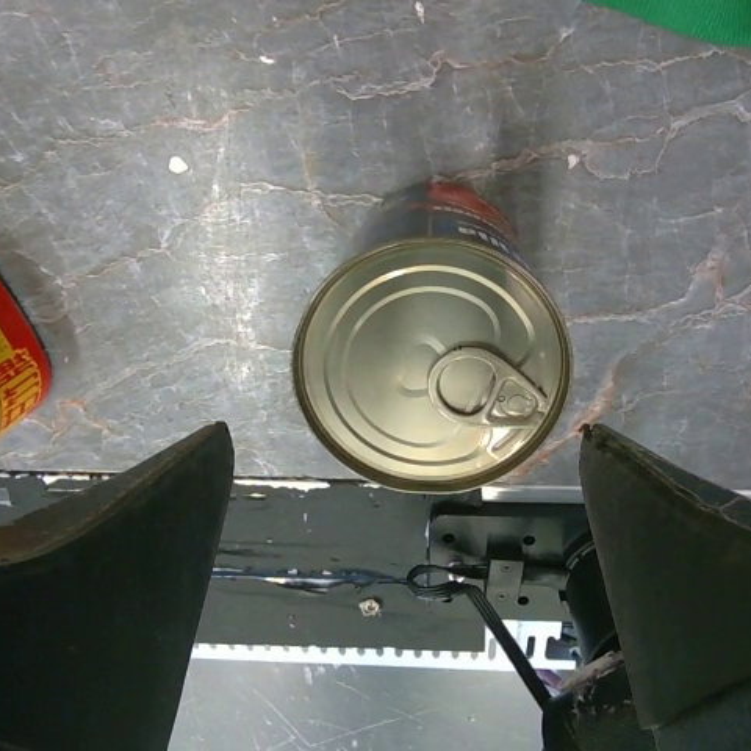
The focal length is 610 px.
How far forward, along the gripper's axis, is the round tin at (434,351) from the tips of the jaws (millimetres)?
around 27mm
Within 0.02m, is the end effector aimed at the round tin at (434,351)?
yep
